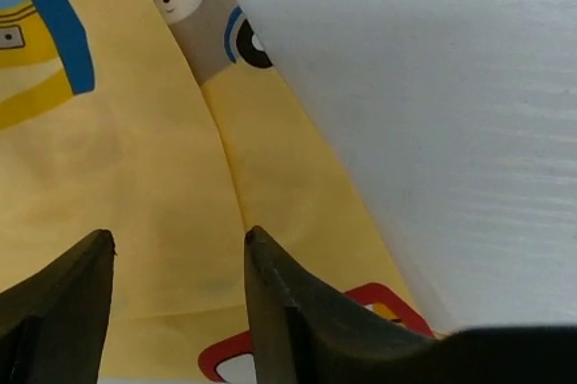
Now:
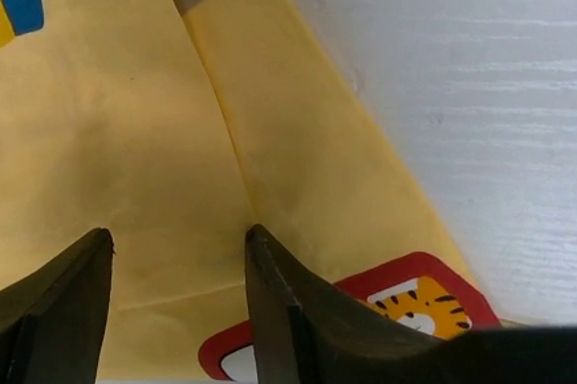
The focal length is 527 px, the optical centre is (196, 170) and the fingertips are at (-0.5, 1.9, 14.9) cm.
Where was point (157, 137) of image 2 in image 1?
[177, 176]
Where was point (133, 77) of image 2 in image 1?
[159, 129]
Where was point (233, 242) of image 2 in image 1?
[231, 266]
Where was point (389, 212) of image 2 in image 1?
[353, 249]
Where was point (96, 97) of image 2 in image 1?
[129, 144]
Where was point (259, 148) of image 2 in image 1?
[256, 190]
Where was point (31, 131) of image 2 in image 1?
[79, 168]
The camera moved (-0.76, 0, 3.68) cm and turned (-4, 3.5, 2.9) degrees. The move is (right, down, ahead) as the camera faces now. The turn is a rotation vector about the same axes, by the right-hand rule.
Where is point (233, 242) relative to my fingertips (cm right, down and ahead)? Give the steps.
Match in image 1: (231, 266)
Lens distortion: small
With the camera's turn undone = (231, 266) rotated by (4, -3.5, -2.9) degrees = (202, 227)
Parallax in x = 202 - 233 = -31 px
Pixels from centre = 202 - 196 = 6 px
Depth = (focal length * move right - pixels from centre * move ahead) / parallax = (527 * (-0.76) - 6 * 3.68) / (-31) = (-400.52 - 22.08) / (-31) = -422.6 / (-31) = 13.6 cm
Right of the camera = (x - centre x) * depth / focal length = (233 - 196) * 13.6 / 527 = 1.0 cm
Down from the camera = (y - centre y) * depth / focal length = (242 - 170) * 13.6 / 527 = 1.9 cm
From the fingertips = (right, down, depth) - fingertips = (1.0, 1.9, 13.6) - (-0.5, 1.9, 14.9) = (1.5, 0.0, -1.3) cm
Between the fingers? maybe
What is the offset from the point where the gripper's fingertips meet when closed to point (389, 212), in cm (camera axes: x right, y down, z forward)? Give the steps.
Match in image 1: (353, 249)
Lens distortion: small
With the camera's turn undone = (353, 249) rotated by (4, -3.5, -2.9) degrees = (320, 204)
Parallax in x = 320 - 389 = -69 px
Pixels from centre = 320 - 196 = 124 px
Depth = (focal length * move right - pixels from centre * move ahead) / parallax = (527 * (-0.76) - 124 * 3.68) / (-69) = (-400.52 - 456.32) / (-69) = -856.84 / (-69) = 12.4 cm
Right of the camera = (x - centre x) * depth / focal length = (389 - 196) * 12.4 / 527 = 4.5 cm
Down from the camera = (y - centre y) * depth / focal length = (212 - 170) * 12.4 / 527 = 1.0 cm
From the fingertips = (right, down, depth) - fingertips = (4.5, 1.0, 12.4) - (-0.5, 1.9, 14.9) = (5.0, -0.9, -2.5) cm
Between the fingers? no
